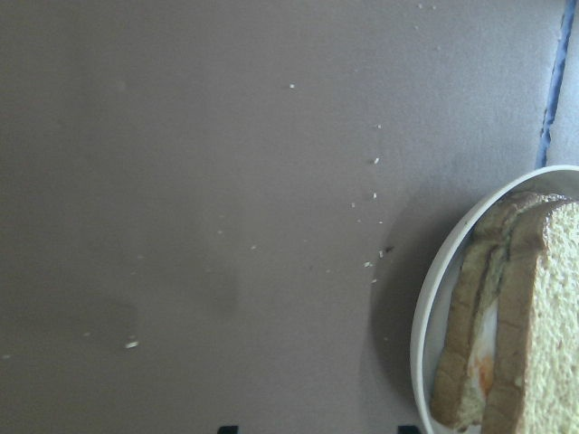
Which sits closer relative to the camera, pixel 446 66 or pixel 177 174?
pixel 177 174

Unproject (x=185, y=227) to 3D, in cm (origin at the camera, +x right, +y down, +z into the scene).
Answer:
(-4.9, 0.4, 19.7)

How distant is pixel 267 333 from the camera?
0.723ft

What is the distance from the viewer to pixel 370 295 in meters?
0.24

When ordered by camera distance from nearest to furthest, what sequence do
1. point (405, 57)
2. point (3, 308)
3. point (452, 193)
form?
point (3, 308) < point (405, 57) < point (452, 193)

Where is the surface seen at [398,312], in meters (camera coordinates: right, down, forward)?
(0.065, 0.056, 0.251)

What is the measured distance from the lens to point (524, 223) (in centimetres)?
22.9

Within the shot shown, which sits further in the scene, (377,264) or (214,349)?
(377,264)

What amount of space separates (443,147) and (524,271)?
8.2 cm

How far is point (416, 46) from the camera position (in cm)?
23.3

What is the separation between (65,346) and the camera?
0.18 meters

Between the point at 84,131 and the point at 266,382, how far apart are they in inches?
5.97

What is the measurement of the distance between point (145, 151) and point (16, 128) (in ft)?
0.16

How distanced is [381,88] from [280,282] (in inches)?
4.63

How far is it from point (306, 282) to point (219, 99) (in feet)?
0.34

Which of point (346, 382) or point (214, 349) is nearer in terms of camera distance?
point (214, 349)

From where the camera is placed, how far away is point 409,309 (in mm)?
254

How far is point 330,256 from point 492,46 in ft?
0.53

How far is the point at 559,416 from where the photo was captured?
0.22 meters

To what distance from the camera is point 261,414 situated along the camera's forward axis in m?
0.23

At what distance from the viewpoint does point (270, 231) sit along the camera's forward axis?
21.4 centimetres

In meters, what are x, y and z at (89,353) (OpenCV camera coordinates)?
(-0.090, 0.060, 0.188)

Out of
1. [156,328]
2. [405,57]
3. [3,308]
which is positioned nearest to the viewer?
[3,308]
